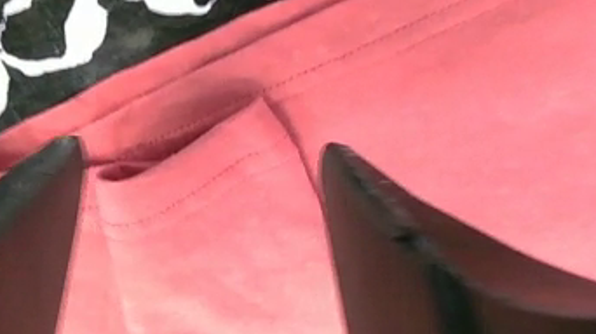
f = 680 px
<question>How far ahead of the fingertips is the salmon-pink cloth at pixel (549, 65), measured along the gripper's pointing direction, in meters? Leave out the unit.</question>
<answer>0.040</answer>
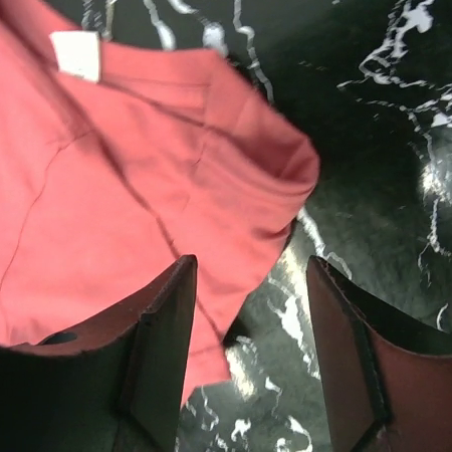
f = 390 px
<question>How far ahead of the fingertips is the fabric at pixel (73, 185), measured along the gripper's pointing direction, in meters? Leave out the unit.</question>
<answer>0.098</answer>
